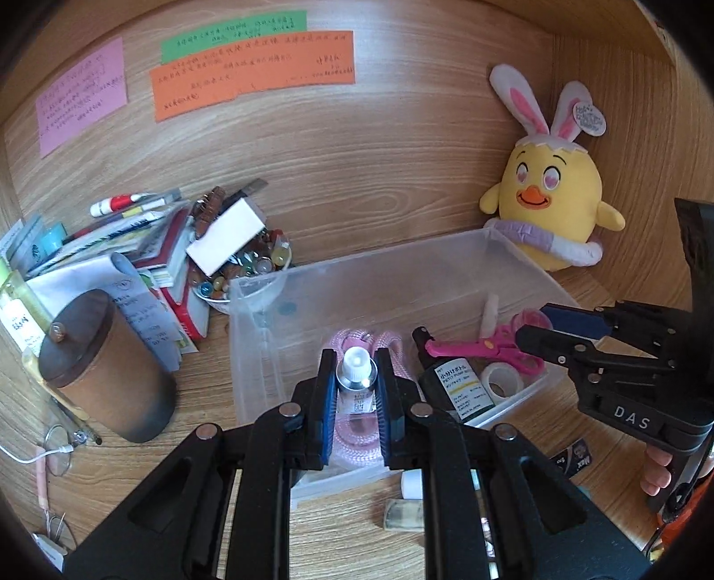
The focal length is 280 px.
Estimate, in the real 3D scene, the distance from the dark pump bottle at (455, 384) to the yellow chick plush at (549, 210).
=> 23.1 cm
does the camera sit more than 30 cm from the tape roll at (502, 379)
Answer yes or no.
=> No
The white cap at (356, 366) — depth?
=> 9.9 cm
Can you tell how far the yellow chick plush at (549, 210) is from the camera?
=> 24.6 cm
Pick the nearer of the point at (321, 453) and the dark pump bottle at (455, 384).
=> The point at (321, 453)
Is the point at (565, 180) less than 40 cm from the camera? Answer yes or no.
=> Yes
